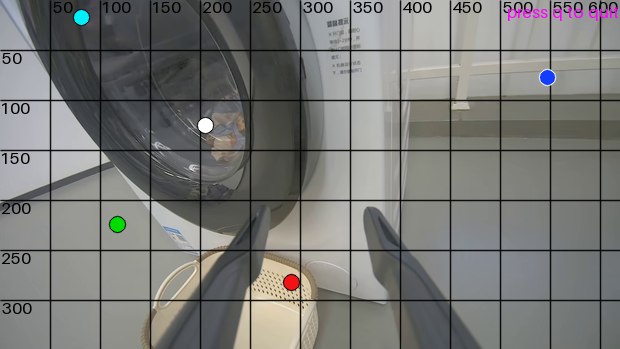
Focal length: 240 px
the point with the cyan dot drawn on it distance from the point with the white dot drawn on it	0.220 m
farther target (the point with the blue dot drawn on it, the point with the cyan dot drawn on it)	the point with the blue dot drawn on it
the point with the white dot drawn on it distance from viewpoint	0.444 m
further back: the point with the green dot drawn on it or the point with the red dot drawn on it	the point with the green dot drawn on it
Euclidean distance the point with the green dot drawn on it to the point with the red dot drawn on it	0.836 m
